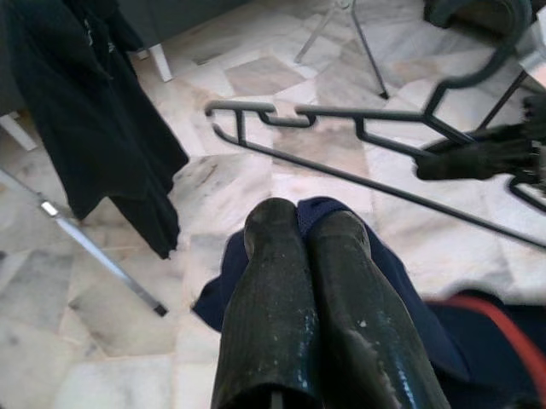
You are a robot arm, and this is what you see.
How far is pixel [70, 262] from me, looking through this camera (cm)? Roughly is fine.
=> 102 cm
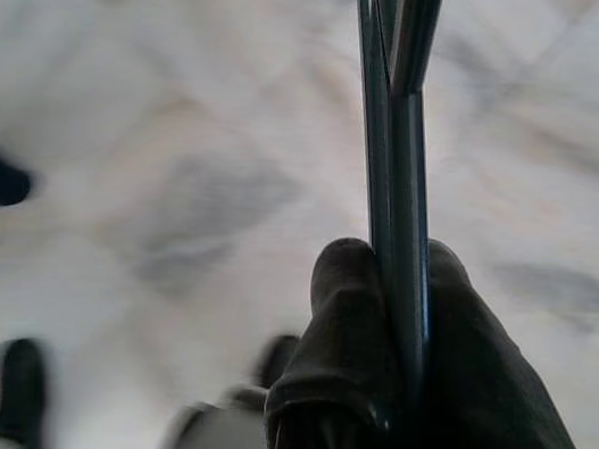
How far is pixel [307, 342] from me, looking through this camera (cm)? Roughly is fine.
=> 7 cm
